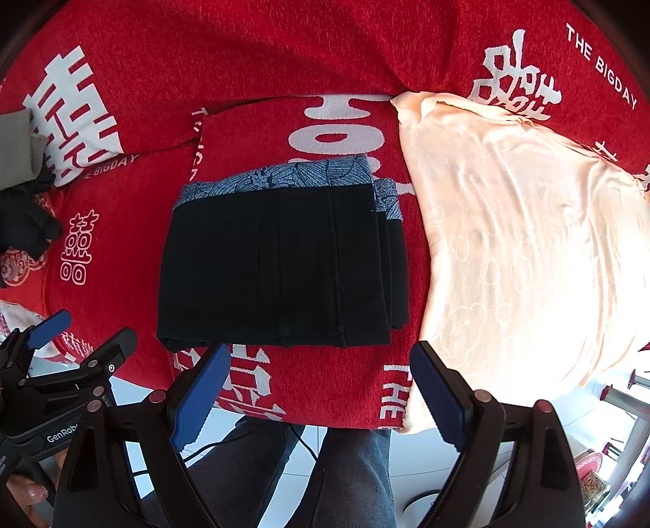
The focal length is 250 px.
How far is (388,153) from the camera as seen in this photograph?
0.992 ft

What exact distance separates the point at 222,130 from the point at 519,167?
49.4 centimetres

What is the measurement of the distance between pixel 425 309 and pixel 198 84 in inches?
18.04

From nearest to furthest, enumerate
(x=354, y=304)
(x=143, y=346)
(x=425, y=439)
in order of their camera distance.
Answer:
(x=354, y=304) < (x=143, y=346) < (x=425, y=439)

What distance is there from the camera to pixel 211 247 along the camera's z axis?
0.822 ft

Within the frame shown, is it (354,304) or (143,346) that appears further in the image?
(143,346)

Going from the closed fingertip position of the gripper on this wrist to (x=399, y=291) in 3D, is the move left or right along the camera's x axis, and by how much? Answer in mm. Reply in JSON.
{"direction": "right", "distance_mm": 77}

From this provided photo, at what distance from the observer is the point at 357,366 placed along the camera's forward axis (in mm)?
279

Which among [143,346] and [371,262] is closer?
[371,262]

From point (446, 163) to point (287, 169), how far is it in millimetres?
217

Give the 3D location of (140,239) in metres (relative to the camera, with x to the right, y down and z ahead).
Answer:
(-0.305, -0.062, 0.344)

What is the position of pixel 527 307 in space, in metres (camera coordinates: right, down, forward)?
(0.278, 0.042, 0.245)

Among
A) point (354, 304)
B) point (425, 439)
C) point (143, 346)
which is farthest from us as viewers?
point (425, 439)

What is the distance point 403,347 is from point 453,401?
19.9cm

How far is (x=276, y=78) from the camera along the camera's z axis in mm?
280

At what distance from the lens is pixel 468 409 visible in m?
0.065

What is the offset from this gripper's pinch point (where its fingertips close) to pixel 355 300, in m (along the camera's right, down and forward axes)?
(0.031, -0.015, 0.091)

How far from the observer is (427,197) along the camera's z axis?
0.280m

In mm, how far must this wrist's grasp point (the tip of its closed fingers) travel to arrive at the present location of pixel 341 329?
89

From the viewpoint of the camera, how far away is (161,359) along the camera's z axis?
1.094ft

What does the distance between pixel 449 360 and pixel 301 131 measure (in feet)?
1.218

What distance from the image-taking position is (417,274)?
269mm

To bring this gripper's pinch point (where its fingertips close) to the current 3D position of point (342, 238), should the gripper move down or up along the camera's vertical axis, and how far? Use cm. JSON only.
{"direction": "up", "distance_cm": 7.2}

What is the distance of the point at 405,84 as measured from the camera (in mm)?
271

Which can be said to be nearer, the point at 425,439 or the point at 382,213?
the point at 382,213

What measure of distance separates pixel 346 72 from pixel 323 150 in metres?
0.126

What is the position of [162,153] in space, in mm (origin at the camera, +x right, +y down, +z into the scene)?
(-306, -239, 373)
